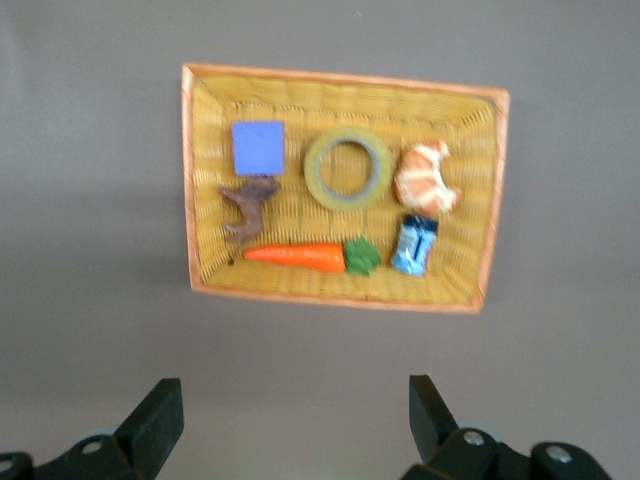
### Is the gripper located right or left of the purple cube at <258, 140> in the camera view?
right

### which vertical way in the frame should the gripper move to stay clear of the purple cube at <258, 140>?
down

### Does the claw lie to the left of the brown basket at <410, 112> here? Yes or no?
yes

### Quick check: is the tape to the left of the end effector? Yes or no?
no

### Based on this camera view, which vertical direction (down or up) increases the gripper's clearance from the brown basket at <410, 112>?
down

